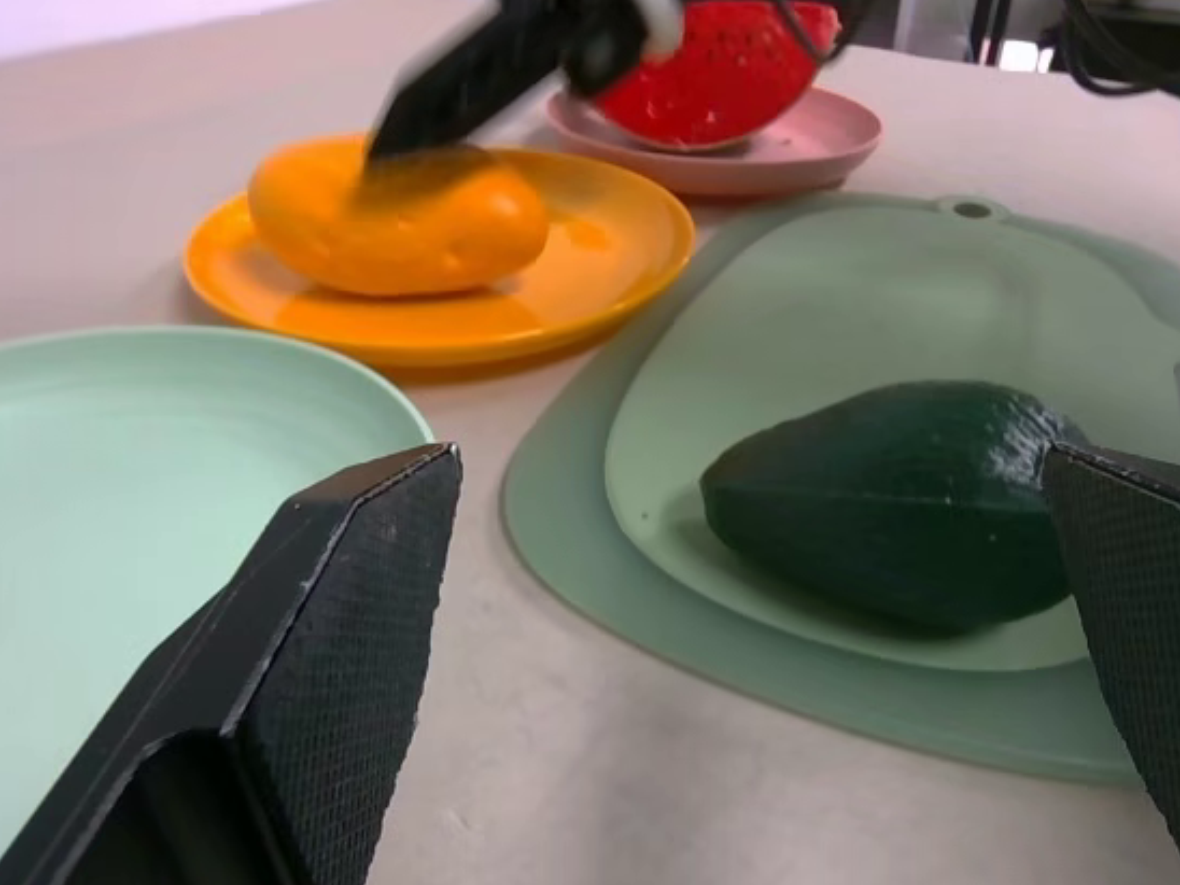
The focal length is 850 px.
depth to the red watermelon wedge at 718,67 (millimetres): 461
estimated width of the yellow mango at 401,218 (millimetres): 47
object length the yellow mango at 401,218 (millimetres): 101
